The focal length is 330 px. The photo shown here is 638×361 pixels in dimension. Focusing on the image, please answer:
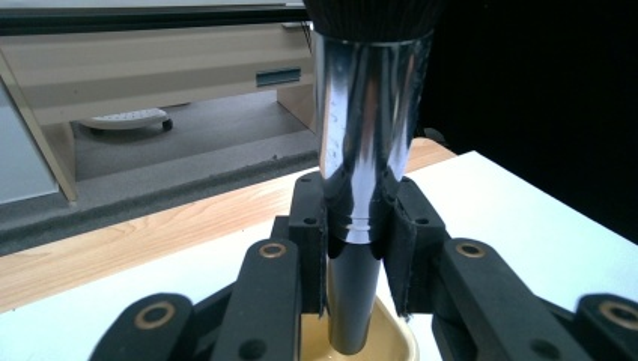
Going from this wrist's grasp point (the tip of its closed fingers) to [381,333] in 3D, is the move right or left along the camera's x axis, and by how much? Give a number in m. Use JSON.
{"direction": "right", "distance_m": 0.025}

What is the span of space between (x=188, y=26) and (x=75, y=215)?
2.836 feet

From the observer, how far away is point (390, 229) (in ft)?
0.294

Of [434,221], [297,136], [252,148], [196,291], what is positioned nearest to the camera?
[434,221]

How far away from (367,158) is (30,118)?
1.396m

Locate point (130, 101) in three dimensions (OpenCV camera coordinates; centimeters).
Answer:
(-70.3, -29.4, 120.4)

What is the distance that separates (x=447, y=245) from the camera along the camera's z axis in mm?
71

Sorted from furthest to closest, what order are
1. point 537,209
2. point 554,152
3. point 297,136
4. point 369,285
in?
point 297,136, point 554,152, point 537,209, point 369,285

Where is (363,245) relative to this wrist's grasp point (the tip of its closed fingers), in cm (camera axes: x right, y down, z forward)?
(0.3, 1.1, -2.3)

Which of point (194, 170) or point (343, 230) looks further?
point (194, 170)

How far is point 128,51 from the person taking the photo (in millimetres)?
1106

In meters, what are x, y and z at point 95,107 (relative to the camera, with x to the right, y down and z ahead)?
(-0.800, -0.261, 1.155)

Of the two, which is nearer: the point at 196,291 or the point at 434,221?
the point at 434,221

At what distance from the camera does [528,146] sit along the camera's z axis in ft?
3.066

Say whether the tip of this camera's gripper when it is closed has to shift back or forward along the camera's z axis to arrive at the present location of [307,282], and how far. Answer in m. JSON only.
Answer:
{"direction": "back", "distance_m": 0.033}

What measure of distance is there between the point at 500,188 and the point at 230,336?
0.488m

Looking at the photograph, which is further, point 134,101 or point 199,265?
point 134,101

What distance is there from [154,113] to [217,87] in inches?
20.39

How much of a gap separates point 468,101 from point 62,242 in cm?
110.8

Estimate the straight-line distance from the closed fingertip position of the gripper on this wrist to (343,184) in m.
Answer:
0.035

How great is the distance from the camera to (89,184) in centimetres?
136.4

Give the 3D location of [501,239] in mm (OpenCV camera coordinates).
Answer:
(210, 69, 375)

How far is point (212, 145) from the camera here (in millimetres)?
1666

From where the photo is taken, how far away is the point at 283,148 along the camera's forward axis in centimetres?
167.9

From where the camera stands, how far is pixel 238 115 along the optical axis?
6.397 feet

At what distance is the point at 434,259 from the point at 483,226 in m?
0.362

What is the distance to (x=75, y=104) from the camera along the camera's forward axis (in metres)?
1.118
